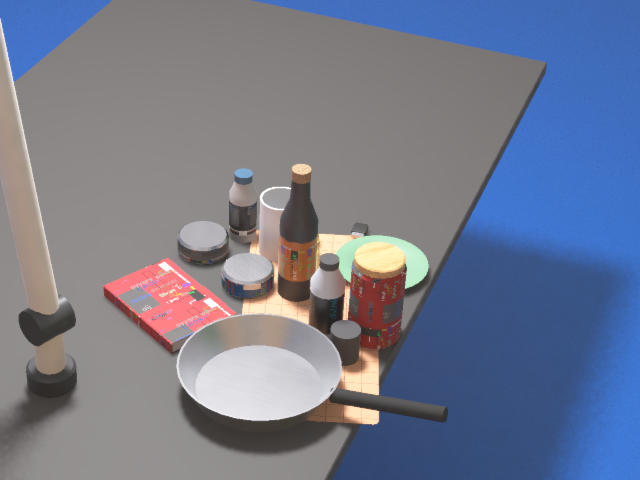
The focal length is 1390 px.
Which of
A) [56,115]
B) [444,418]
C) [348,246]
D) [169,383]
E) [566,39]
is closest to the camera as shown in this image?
[444,418]

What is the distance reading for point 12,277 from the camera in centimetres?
223.8

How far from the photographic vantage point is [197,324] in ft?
6.989

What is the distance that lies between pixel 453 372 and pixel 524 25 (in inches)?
71.98

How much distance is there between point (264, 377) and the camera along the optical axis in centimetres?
206.1

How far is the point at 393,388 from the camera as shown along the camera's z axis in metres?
3.098

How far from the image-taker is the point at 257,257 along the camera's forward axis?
2255mm

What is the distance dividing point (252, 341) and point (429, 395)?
1.042 meters

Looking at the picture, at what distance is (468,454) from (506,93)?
76.1 centimetres

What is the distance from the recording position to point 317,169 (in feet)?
8.362

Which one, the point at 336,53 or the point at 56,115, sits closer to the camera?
the point at 56,115

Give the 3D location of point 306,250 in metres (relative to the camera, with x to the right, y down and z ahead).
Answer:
(-0.021, 0.016, 2.167)

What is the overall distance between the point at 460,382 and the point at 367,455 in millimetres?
326

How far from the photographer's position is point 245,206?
7.561 feet

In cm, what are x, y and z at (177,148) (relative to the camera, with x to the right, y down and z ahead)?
(-26.4, -17.0, 258.5)

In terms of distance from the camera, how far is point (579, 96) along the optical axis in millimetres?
4244

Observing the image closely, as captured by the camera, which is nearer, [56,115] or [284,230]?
[284,230]
